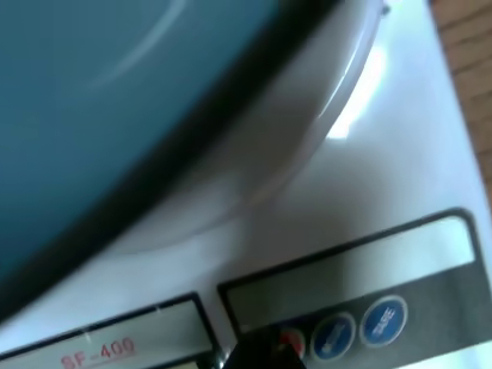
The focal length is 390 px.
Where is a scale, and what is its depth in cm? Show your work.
Pixel: (318, 238)
Edges: (7, 321), (482, 189)
Apparent size = √((482 − 7)² + (321 − 189)²) = 493 px
Physical size ≈ 13.3 cm
Depth = focal length × physical size / apparent size = 390 × 13.3 / 493 = 10.5 cm
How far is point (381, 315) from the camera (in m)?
0.103
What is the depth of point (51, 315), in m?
0.107
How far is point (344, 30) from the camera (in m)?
0.088
